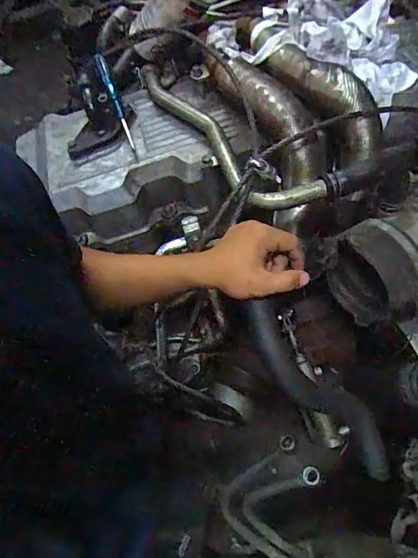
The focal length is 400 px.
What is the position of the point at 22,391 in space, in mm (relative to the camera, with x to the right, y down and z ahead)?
(-290, 175, 619)

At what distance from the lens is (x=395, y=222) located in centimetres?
57.1

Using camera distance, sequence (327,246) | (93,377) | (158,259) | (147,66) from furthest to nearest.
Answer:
(147,66) > (93,377) > (327,246) > (158,259)

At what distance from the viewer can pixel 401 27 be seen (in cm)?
71.0

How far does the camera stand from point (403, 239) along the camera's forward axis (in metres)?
0.550

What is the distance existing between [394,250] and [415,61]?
342mm

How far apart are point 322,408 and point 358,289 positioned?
258 millimetres

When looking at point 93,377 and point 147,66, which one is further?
point 147,66

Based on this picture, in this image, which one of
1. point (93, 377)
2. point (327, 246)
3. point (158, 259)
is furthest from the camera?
point (93, 377)

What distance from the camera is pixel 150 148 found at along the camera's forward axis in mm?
658

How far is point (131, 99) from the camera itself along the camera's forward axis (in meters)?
0.741

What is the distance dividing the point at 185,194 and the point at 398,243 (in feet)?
1.091

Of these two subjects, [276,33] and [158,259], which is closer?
[158,259]

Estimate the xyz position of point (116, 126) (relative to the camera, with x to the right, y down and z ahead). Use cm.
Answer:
(-15.3, -25.3, 66.1)

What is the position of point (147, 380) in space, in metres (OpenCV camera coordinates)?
(-0.101, 0.168, 0.657)

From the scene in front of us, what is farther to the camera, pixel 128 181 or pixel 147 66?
pixel 147 66

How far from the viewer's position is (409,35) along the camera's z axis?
2.322ft

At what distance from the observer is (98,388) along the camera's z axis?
0.645 meters

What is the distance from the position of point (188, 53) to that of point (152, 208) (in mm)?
264

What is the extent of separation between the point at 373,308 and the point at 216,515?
38.9 centimetres

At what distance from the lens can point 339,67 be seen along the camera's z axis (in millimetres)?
567

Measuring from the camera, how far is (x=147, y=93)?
28.68 inches

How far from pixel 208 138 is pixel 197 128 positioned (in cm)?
3.5
